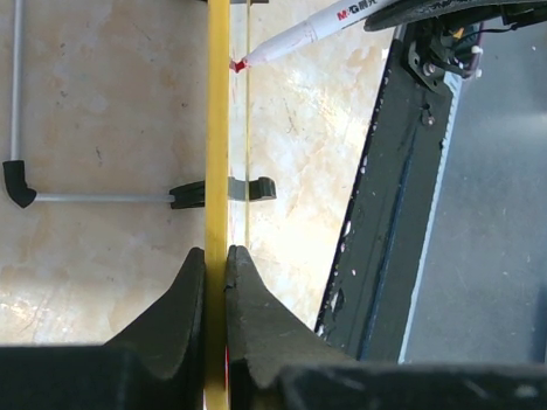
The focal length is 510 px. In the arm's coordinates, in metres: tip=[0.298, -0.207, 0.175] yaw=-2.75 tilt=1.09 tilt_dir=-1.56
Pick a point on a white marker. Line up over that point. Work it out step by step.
White marker: pixel (350, 12)
Going straight down, the gripper lands at: (45, 251)
Gap right in the image ≈ 0.056 m
Gap up in the image ≈ 0.091 m
Image right, in the arm's axes = (cos(yaw), sin(yaw)) = (cos(-2.75), sin(-2.75)) = (-0.924, -0.382)
Image up, in the arm's axes = (-sin(yaw), cos(yaw)) = (0.382, -0.924)
Move = gap right × image right + gap up × image up = 0.056 × (-0.924, -0.382) + 0.091 × (0.382, -0.924) = (-0.017, -0.105) m
Goal = tip + move = (0.298, -0.207) + (-0.017, -0.105) = (0.281, -0.312) m
Length of the move = √((-0.017)² + (-0.105)²) = 0.106 m
Already lined up (within 0.02 m)? 0.106 ≥ 0.02, so no
